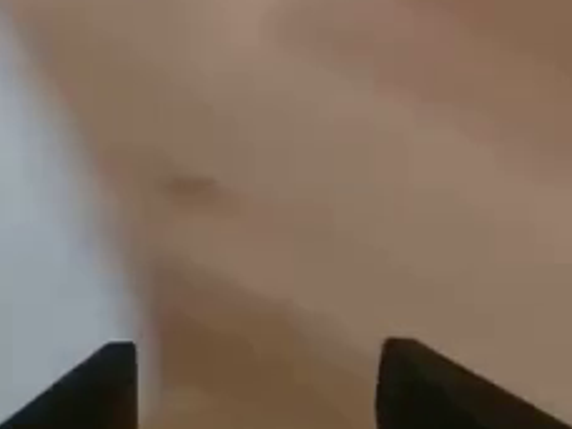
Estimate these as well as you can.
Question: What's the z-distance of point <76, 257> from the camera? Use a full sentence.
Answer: The image puts point <76, 257> at a depth of 245mm.

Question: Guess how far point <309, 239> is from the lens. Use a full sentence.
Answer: Along the camera's viewing axis, point <309, 239> is 246mm out.

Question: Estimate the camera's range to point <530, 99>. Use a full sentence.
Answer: The estimated depth of point <530, 99> from the camera is 247mm.

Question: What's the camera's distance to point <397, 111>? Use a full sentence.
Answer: Looking through the camera, point <397, 111> is about 245mm away.

